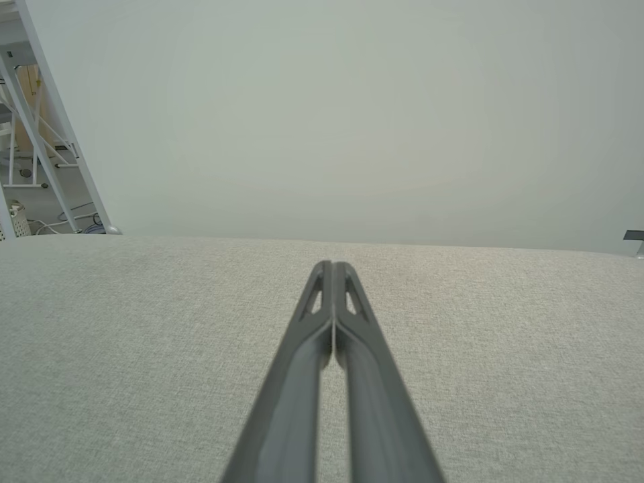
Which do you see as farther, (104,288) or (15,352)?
(104,288)

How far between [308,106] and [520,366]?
50.7 centimetres

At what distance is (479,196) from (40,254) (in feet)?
2.402

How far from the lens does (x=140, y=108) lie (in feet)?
2.150

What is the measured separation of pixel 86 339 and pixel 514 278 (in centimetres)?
44.3

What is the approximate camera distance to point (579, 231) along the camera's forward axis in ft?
1.980

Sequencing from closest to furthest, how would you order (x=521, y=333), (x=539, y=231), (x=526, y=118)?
(x=521, y=333), (x=526, y=118), (x=539, y=231)

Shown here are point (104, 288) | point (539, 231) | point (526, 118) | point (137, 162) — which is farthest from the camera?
point (137, 162)

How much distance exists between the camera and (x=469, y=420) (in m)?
0.220

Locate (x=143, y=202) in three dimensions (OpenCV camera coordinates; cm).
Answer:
(-42.6, -9.4, 78.0)

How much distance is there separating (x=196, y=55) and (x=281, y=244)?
393 mm

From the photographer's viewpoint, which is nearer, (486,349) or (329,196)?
(486,349)

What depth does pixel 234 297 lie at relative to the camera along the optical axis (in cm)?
34.6

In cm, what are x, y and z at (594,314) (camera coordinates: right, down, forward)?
(25.9, 7.0, 30.5)

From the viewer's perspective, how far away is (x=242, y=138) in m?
0.643

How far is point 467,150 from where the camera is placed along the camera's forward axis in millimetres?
571

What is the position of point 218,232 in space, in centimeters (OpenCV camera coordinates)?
(-24.6, -2.1, 77.8)

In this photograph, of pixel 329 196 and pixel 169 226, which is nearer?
pixel 329 196

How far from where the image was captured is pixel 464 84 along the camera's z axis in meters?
0.518

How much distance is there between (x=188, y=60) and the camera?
1.923 ft

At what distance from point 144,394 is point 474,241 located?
0.613 m

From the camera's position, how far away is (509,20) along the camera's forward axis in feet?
1.521

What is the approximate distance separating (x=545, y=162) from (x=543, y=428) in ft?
1.606
